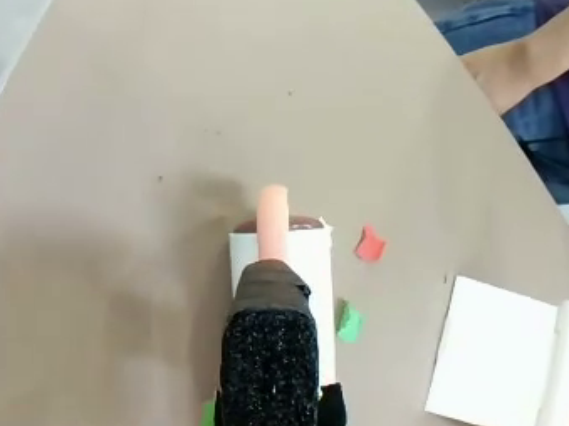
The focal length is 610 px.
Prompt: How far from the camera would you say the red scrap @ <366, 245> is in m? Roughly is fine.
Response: 0.36 m

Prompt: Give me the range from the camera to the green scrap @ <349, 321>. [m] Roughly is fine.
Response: 0.34 m

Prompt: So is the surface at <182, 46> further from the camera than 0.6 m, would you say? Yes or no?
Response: no

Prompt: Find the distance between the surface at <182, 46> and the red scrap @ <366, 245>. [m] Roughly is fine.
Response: 0.16 m

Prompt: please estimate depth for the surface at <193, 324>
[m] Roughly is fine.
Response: 0.26 m

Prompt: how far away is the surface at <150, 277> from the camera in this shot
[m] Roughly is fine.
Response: 0.25 m

